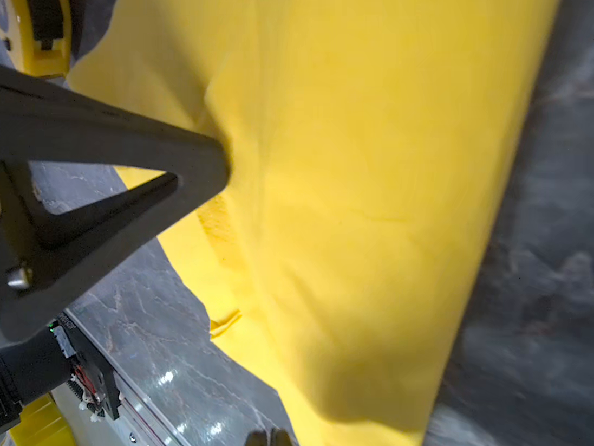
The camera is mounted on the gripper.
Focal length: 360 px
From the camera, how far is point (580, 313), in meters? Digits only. 0.072
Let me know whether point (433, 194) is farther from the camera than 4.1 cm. yes
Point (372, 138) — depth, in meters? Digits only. 0.072
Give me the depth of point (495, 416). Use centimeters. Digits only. 8.9
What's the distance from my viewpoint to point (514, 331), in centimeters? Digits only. 8.0
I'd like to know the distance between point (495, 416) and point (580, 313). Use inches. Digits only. 1.3
